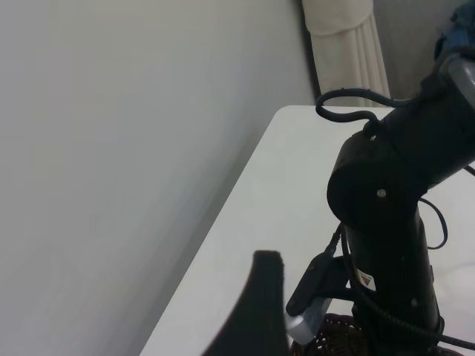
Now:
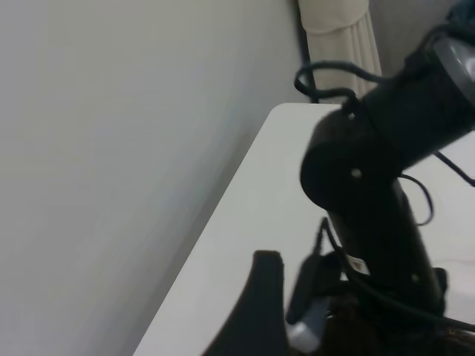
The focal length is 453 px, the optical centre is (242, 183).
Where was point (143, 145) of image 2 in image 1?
[151, 146]
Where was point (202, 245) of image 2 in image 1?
[209, 244]
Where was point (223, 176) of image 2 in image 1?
[228, 177]
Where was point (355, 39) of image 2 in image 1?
[359, 40]
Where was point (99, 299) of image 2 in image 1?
[109, 297]
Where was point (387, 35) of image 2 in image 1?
[391, 36]
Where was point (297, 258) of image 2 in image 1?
[303, 257]
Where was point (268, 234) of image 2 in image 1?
[274, 234]
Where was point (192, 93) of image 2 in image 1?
[198, 95]
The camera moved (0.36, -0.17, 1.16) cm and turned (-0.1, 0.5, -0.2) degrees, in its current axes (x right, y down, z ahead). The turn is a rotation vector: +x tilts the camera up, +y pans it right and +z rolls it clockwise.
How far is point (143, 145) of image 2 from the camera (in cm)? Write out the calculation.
In image 1: (151, 146)
Lens distortion: small
With the camera's turn undone = (151, 146) rotated by (0.1, -0.5, 0.2) degrees = (147, 145)
Shift in x = 147 - 143 = 4 px, too small to triangulate
Depth ≈ 83.0 cm
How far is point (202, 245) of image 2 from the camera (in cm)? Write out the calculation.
In image 1: (209, 244)
Lens distortion: small
With the camera's turn undone = (209, 244) rotated by (0.1, -0.5, 0.2) degrees = (205, 243)
Shift in x = 205 - 202 = 3 px, too small to triangulate
Depth ≈ 80.0 cm
